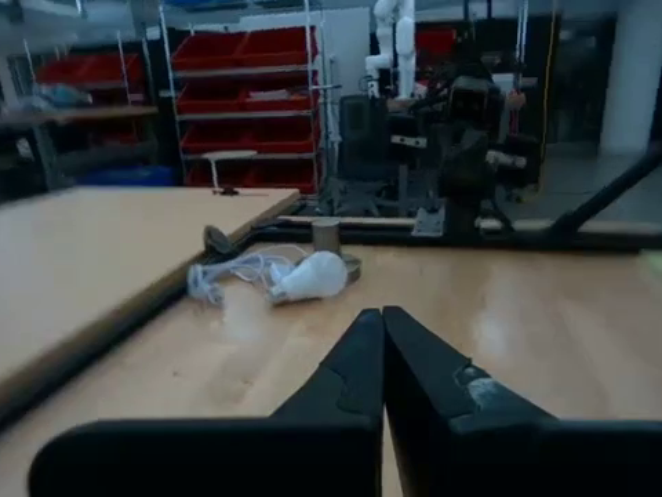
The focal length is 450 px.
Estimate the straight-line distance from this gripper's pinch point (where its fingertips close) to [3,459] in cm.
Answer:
36.1

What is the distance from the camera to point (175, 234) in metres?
0.86

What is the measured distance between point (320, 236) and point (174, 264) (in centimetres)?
24.6

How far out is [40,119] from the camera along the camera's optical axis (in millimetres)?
3197

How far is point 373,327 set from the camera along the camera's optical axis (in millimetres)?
92

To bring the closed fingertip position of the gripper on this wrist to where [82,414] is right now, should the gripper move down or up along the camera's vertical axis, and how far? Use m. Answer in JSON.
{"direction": "down", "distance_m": 0.118}

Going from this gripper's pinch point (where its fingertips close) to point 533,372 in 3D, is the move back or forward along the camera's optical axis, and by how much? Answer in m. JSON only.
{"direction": "forward", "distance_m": 0.292}

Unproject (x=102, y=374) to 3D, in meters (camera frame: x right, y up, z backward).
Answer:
(-0.218, -0.121, -0.430)

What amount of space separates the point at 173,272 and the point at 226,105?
3364 millimetres

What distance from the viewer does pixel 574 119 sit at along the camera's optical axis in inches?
189.79

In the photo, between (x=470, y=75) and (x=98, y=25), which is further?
(x=98, y=25)

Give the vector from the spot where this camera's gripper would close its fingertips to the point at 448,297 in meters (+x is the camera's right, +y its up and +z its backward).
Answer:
(0.136, -0.042, -0.450)

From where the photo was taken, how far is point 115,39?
4.34m

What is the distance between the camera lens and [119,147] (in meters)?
3.83

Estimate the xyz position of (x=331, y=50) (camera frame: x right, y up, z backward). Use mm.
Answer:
(7, 1726, -3900)

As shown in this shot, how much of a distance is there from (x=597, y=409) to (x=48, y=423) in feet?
1.46

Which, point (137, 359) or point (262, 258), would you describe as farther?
point (262, 258)

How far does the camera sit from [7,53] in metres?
4.39

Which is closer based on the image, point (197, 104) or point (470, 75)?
point (470, 75)

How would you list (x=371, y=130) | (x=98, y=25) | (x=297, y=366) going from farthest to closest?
(x=98, y=25), (x=371, y=130), (x=297, y=366)

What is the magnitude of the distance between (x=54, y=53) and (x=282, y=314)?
198.04 inches

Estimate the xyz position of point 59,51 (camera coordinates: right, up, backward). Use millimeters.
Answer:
(-2628, 1907, -4383)

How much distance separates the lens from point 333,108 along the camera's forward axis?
12.728 ft

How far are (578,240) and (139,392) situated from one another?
64.5cm

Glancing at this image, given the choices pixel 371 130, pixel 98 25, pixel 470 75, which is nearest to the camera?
pixel 470 75

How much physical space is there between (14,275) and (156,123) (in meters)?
3.65

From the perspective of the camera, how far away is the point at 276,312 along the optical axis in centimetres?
53.9
